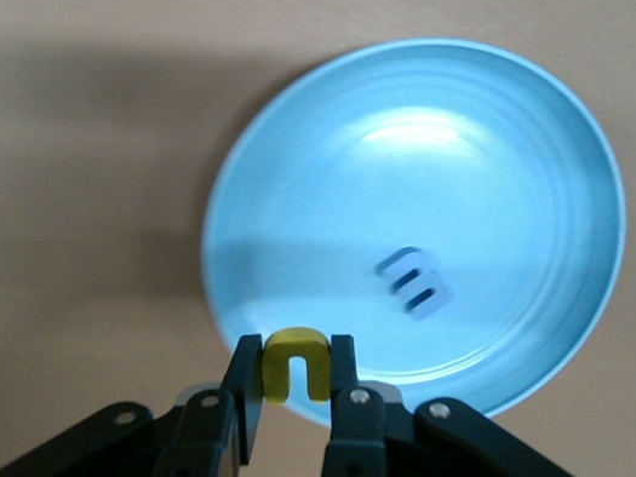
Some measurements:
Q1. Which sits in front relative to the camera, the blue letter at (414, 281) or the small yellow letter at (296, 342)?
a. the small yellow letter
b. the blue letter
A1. a.

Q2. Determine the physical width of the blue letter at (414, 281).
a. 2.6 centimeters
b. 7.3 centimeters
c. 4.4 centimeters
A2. a.

